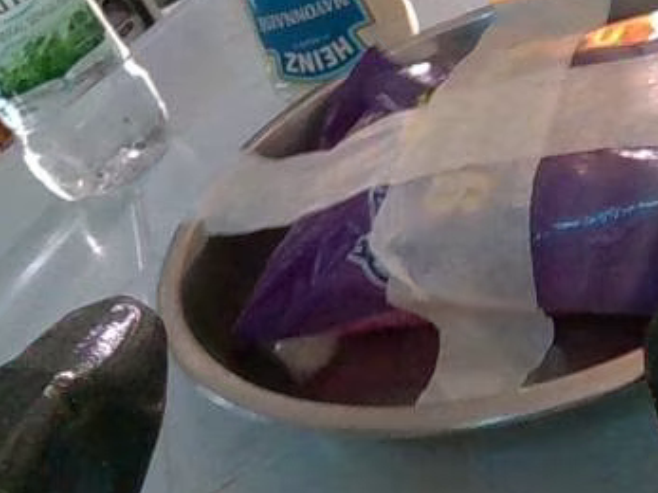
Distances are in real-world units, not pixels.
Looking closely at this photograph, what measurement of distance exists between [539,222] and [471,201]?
0.01m

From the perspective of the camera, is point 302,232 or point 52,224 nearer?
point 302,232

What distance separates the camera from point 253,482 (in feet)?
0.52

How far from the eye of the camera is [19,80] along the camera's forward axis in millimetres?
310

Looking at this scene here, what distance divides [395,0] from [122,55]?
0.12m

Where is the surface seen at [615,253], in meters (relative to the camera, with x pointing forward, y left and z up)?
(0.131, -0.049, -0.001)

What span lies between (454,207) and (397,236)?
0.48 inches

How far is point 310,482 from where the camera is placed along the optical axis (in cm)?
15.0

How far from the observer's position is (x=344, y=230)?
0.16 meters

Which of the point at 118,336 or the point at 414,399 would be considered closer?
the point at 118,336

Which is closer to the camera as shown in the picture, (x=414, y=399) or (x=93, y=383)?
(x=93, y=383)

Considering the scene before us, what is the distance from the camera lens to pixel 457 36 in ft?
0.72

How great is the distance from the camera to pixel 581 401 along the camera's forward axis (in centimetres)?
10.4

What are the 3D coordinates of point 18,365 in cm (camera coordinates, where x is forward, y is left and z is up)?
(7.6, 3.1, -1.2)

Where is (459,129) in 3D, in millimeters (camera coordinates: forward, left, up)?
(164, -28, 24)

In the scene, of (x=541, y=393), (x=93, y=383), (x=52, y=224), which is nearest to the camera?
(x=93, y=383)

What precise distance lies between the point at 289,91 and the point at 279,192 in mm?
121

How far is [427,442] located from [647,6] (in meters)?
0.12

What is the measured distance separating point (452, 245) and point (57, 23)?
224 millimetres

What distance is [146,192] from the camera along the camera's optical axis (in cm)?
32.4

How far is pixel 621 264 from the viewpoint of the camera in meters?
0.13

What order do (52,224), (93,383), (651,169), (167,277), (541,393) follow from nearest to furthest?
(93,383) → (541,393) → (651,169) → (167,277) → (52,224)

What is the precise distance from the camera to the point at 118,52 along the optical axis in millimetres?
330
